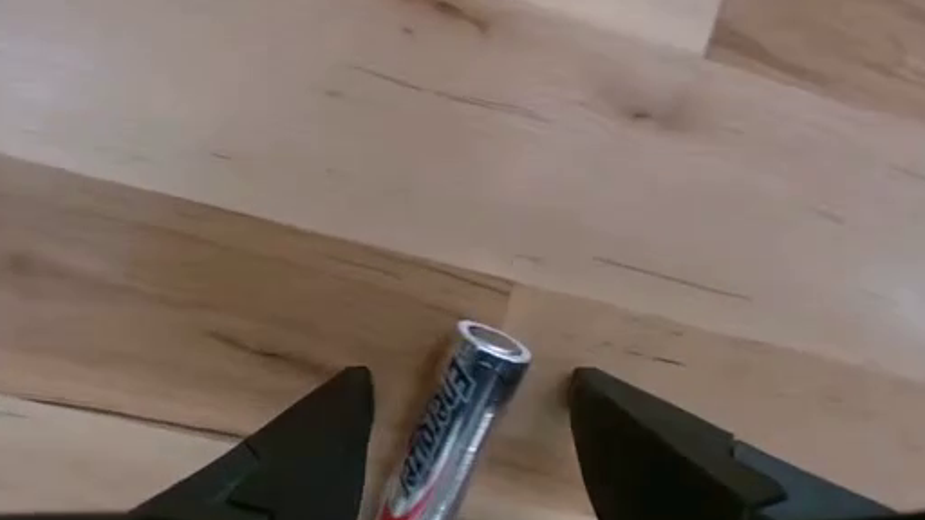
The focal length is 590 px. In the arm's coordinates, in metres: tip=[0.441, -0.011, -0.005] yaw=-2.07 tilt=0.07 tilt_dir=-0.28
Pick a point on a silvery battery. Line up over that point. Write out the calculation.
Silvery battery: at (445, 452)
Where the gripper would land: (480, 392)
Gap right in the image ≈ -0.007 m
Gap up in the image ≈ -0.005 m
Image right, in the arm's axes = (cos(yaw), sin(yaw)) = (cos(-2.07), sin(-2.07)) = (-0.479, -0.878)
Image up, in the arm's axes = (-sin(yaw), cos(yaw)) = (0.878, -0.479)
Move = gap right × image right + gap up × image up = -0.007 × (-0.479, -0.878) + (-0.005) × (0.878, -0.479) = (-0.001, 0.009) m
Target = tip + move = (0.441, -0.011) + (-0.001, 0.009) = (0.440, -0.002) m
Distance to move = √((-0.001)² + 0.009²) = 0.009 m
Already lined up (within 0.02 m)? 0.009 < 0.02, so yes
